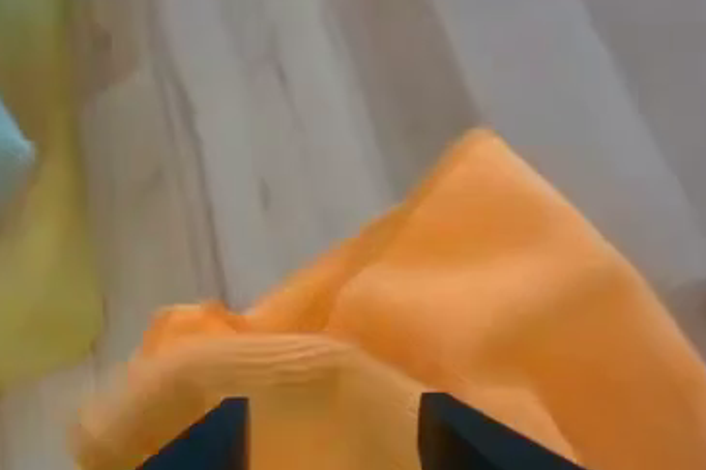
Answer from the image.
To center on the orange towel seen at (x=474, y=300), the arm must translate right.
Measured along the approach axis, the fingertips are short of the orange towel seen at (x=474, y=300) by 3.0 inches.
